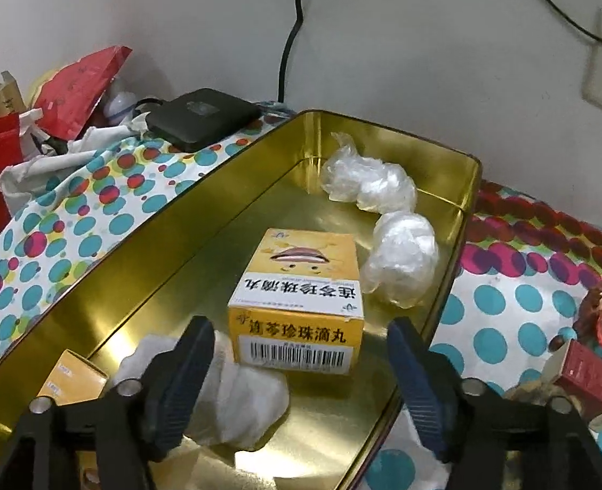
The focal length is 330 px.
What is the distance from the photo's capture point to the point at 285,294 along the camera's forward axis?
0.416 ft

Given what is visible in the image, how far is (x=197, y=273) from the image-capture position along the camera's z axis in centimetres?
21.0

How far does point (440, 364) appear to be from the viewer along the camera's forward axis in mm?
85

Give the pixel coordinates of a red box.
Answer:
(594, 379)

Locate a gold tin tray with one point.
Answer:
[452, 249]

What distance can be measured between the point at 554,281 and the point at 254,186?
0.249m

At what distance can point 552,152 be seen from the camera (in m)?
0.231

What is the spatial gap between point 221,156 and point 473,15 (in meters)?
0.275

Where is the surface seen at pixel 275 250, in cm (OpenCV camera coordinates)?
(-1.2, 0.3, 16.3)

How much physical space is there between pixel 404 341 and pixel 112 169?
320mm

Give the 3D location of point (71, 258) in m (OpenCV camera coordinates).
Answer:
(-0.193, 0.013, 0.227)

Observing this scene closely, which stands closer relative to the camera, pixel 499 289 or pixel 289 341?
pixel 289 341

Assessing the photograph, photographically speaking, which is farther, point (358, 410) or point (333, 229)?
point (333, 229)

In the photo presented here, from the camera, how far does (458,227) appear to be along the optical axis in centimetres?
23.1

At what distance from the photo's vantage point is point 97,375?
106 mm

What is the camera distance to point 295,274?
0.142 metres

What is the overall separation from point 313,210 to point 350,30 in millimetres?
185

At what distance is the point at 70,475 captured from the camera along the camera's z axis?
47mm
